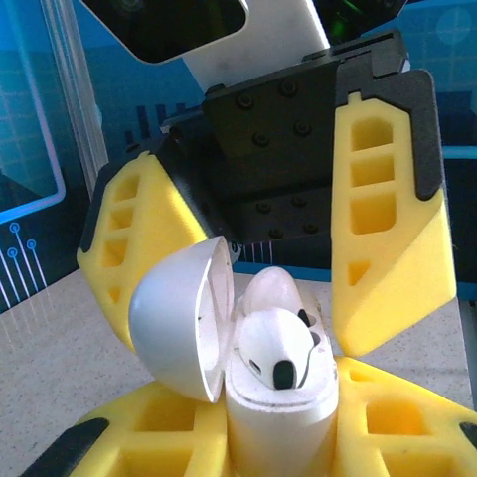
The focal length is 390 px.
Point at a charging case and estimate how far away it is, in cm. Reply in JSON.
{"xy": [283, 428], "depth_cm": 6.0}
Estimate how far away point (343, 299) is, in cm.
8.2
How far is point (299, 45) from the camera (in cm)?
13.3
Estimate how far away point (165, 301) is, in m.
0.064
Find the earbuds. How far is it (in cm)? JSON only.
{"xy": [277, 347], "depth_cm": 6.4}
